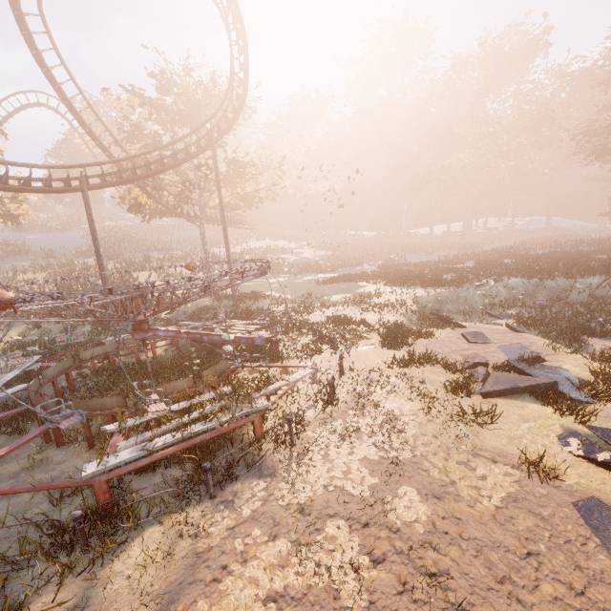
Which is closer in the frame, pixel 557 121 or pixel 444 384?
pixel 444 384

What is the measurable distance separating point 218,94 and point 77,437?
28774mm

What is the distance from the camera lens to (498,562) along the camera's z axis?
449 cm

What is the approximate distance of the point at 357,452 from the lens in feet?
21.6

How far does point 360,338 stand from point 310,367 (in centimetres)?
496

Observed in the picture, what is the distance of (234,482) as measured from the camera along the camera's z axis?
20.0 ft

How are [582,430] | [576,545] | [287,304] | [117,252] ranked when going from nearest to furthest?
[576,545] < [582,430] < [287,304] < [117,252]

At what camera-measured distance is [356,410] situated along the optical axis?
323 inches

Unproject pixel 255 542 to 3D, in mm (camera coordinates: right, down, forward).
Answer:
(-793, 3752, 4832)

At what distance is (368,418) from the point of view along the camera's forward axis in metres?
7.78

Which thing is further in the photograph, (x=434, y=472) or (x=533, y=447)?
(x=533, y=447)

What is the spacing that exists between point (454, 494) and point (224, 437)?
199 inches

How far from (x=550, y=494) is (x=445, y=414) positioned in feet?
8.53

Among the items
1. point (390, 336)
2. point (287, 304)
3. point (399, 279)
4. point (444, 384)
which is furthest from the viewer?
point (399, 279)

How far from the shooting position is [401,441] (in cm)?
684

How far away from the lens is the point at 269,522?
5152 mm

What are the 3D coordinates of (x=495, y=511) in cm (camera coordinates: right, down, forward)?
(332, 360, 535)

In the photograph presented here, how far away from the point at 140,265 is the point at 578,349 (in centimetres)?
3947

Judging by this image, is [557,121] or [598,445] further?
[557,121]

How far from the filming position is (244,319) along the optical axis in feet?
58.6

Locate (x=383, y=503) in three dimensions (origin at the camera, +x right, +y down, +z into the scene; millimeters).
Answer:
(1351, 3440, 5305)

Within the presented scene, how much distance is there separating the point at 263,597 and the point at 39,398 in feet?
26.9

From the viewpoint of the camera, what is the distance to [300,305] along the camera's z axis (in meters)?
20.9
